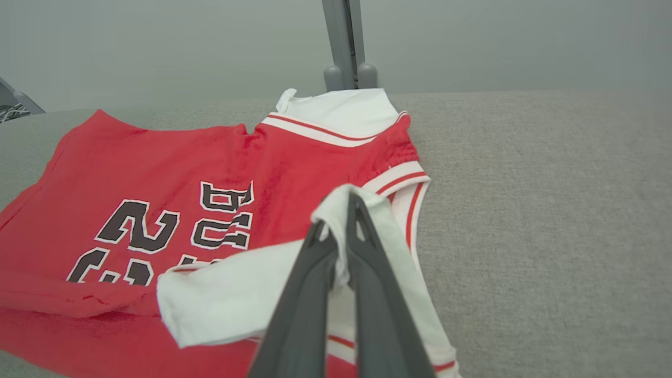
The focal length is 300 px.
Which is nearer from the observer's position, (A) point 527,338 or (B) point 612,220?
(A) point 527,338

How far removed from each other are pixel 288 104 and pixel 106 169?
0.652 ft

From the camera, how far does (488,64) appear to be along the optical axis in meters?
0.518

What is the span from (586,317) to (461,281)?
0.070m

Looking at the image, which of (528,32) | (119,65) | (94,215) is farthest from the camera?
(119,65)

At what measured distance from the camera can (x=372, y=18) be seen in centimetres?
49.9

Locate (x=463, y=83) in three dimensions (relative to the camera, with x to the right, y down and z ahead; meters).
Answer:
(0.249, -0.206, 0.559)

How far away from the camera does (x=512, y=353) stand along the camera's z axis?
0.507 ft

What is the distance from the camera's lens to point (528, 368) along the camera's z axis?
0.490ft

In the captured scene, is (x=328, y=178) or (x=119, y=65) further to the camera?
(x=119, y=65)

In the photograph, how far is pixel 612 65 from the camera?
0.467 metres

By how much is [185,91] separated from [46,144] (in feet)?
1.228

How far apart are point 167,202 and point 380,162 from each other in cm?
18.9

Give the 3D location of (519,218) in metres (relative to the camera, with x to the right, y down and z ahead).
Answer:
(0.129, 0.021, 0.200)

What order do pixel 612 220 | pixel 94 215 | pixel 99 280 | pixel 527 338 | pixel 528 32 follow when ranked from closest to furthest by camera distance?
pixel 527 338, pixel 612 220, pixel 99 280, pixel 94 215, pixel 528 32

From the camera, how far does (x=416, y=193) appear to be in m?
0.224

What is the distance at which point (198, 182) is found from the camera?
0.878 feet

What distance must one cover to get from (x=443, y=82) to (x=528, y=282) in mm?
485

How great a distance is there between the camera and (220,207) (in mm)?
246

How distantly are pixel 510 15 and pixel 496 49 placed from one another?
5.6cm

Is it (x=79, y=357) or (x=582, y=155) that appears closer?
(x=79, y=357)

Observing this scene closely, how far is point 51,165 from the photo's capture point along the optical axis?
31.4 cm

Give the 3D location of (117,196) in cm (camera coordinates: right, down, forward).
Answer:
(-20.5, 0.7, 27.6)
